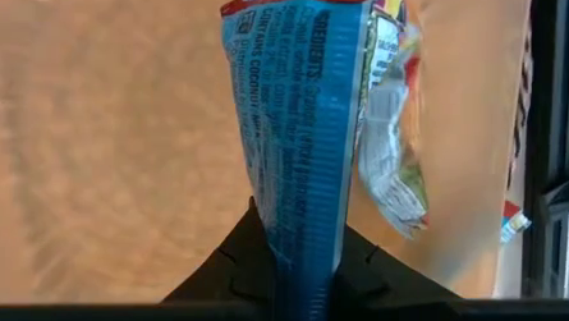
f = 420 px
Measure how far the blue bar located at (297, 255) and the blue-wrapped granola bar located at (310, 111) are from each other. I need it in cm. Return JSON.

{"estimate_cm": 2.4}

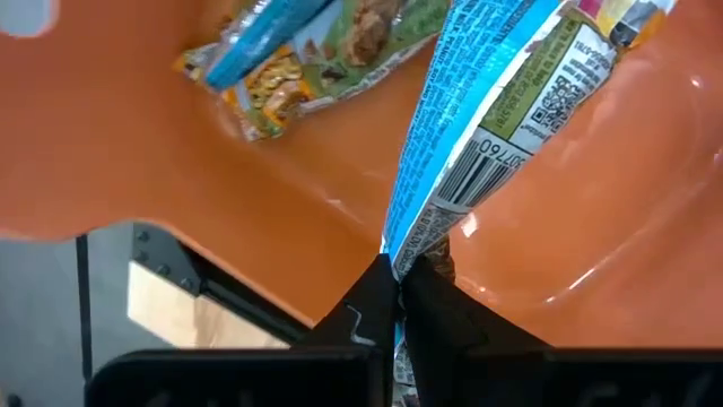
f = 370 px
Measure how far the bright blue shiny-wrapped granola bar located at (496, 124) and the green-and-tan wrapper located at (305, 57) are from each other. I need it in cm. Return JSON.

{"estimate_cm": 12.5}

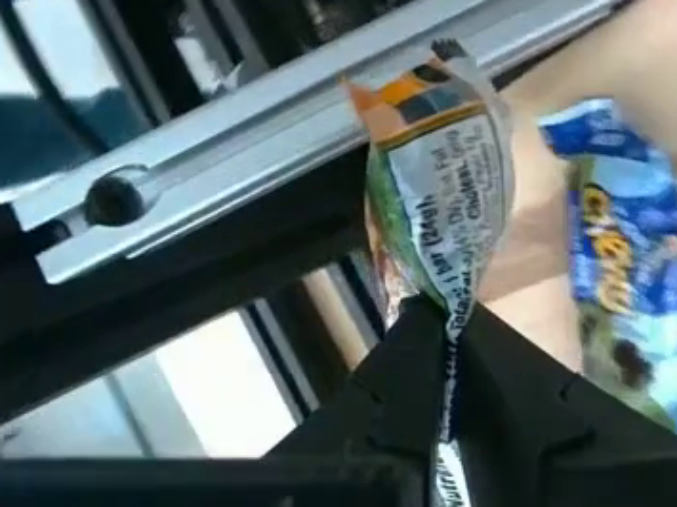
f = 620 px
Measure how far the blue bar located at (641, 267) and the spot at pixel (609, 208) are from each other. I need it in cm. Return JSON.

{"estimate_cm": 1.6}

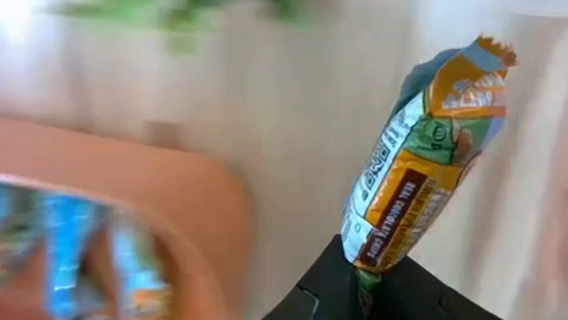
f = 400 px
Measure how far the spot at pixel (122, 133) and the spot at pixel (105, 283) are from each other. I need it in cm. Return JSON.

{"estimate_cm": 12.2}

